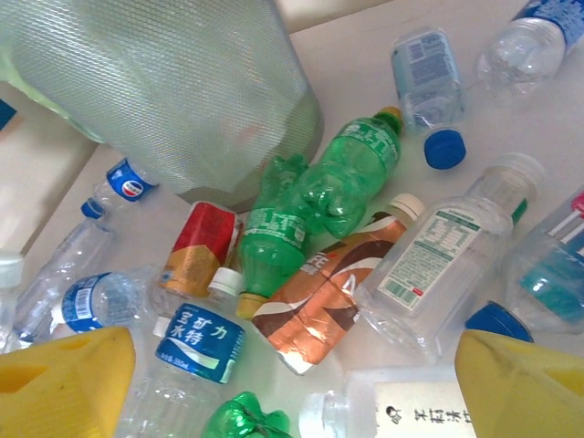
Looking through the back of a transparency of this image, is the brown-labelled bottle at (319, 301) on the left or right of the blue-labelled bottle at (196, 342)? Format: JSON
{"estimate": "left"}
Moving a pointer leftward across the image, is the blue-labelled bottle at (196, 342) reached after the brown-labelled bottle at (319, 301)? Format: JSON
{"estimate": "yes"}
